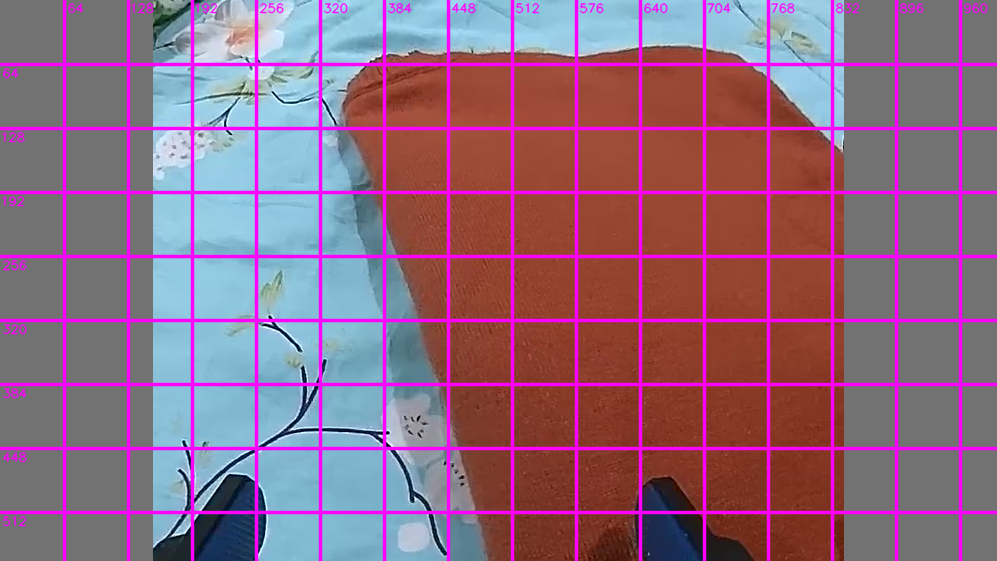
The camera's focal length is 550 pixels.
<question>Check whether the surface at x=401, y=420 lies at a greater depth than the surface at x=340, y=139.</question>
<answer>nope</answer>
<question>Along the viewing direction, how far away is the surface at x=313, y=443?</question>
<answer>approximately 194 mm</answer>
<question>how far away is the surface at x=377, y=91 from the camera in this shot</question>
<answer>approximately 303 mm</answer>
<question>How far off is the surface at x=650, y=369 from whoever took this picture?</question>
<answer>approximately 183 mm</answer>
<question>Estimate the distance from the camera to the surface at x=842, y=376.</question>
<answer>approximately 183 mm</answer>
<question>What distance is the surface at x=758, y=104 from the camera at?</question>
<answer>approximately 275 mm</answer>
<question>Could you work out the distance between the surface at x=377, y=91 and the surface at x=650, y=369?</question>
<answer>approximately 221 mm</answer>
